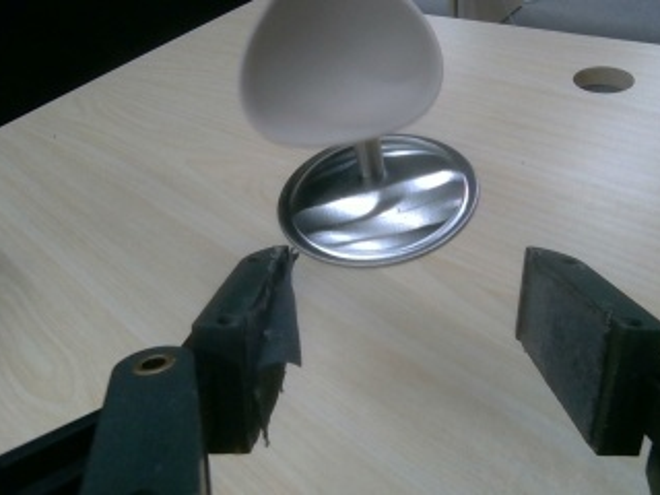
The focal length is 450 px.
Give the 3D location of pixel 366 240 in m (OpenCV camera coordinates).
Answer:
(0.025, -0.005, 0.297)

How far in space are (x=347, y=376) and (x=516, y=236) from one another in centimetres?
13.9

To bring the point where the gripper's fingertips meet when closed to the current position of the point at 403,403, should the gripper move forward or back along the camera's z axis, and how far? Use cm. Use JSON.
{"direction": "forward", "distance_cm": 11.1}

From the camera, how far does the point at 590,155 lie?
31.4cm

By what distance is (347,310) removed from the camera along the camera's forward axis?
10.49 inches

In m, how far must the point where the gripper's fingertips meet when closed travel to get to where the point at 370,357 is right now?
0.142

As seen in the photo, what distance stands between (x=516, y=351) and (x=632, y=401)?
0.558ft

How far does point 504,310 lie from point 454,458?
0.282 feet

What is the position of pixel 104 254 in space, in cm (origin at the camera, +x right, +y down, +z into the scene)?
(-16.6, 0.5, 34.5)

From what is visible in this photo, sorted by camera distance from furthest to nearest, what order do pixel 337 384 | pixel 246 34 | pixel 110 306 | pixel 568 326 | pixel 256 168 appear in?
pixel 246 34 → pixel 256 168 → pixel 110 306 → pixel 337 384 → pixel 568 326

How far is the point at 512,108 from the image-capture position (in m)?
0.372

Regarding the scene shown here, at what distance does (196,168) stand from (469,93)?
252 millimetres

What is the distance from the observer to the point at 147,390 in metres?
0.062

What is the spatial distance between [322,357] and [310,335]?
0.056 feet

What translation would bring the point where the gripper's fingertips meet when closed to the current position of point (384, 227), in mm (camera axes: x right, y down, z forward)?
(20, -20, 190)

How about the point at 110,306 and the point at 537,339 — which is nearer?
the point at 537,339

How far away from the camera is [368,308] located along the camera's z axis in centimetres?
26.4

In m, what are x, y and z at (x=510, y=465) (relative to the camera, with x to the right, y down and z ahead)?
(0.080, 0.097, 0.193)

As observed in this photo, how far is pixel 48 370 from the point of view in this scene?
282 mm

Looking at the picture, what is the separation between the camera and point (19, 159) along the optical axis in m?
0.470

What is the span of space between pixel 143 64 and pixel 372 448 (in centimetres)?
55.4

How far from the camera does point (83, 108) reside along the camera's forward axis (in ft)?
1.728

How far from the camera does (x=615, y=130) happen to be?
32.7cm

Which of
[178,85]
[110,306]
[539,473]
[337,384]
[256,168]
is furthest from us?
[178,85]

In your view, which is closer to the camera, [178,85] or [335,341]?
[335,341]

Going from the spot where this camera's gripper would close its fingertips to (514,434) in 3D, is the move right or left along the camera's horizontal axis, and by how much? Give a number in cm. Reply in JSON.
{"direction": "right", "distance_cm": 6.8}
